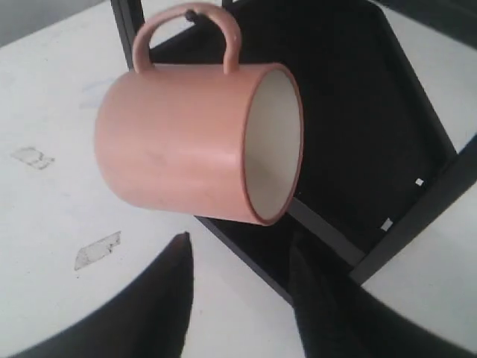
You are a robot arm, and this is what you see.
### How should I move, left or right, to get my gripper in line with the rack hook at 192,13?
Left.

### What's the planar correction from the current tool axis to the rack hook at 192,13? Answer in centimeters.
Left: 2.1 centimeters; up: 7.6 centimeters.

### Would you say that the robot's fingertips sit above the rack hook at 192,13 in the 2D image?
No.

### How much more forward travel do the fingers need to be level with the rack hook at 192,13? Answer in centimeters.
About 7.0 centimeters.

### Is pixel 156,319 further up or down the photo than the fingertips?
Down.

